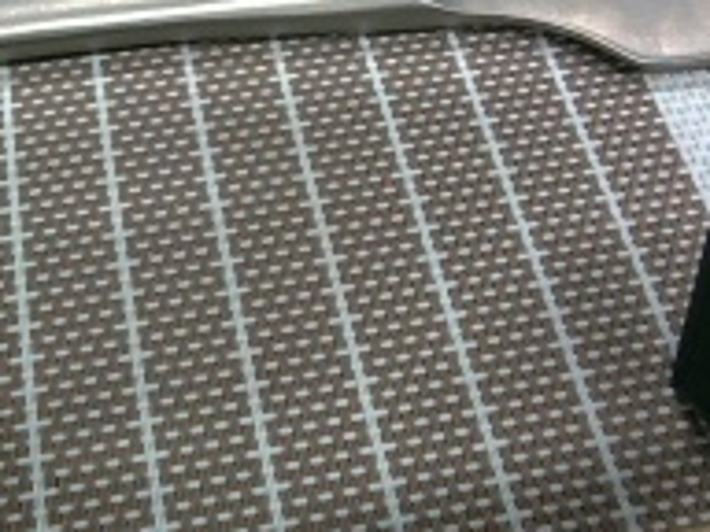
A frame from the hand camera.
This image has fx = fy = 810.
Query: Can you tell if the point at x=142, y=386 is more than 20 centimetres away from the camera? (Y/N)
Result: N
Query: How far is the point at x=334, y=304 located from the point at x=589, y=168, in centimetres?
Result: 4 centimetres
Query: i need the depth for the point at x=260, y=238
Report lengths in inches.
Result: 4 inches
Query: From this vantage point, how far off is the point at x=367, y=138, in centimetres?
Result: 11 centimetres
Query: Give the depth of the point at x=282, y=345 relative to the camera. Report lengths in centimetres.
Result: 10 centimetres
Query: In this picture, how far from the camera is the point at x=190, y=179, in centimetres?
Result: 10 centimetres
